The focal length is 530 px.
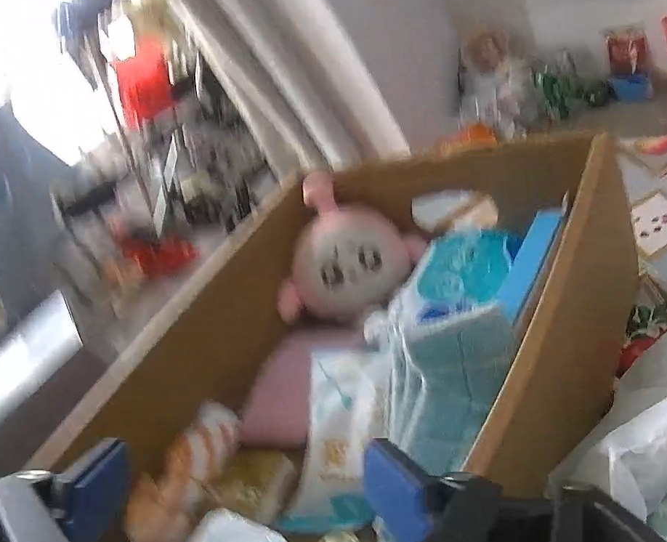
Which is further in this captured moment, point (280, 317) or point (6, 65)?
point (6, 65)

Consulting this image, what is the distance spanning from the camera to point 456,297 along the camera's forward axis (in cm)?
37.7

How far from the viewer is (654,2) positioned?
130.5cm

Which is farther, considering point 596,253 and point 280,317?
point 280,317

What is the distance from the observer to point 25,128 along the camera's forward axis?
7.228ft

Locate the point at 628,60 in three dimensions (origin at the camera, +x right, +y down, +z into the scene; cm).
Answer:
(97.9, -69.5, 149.4)

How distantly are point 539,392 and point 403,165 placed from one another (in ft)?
0.86

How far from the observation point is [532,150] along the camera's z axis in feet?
1.24

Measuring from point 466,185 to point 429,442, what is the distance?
0.737 feet

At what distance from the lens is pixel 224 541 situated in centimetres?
30.1

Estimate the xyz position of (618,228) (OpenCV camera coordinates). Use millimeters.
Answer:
(201, -34, 344)

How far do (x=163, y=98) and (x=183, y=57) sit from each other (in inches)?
8.08

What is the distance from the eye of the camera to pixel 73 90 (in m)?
2.51

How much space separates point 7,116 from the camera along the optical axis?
7.013ft

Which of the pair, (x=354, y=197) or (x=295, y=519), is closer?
(x=295, y=519)

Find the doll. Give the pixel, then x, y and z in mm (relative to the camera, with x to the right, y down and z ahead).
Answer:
(342,268), at (8, -2, 467)

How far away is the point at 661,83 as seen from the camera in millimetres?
1487

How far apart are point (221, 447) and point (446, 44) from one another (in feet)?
5.97
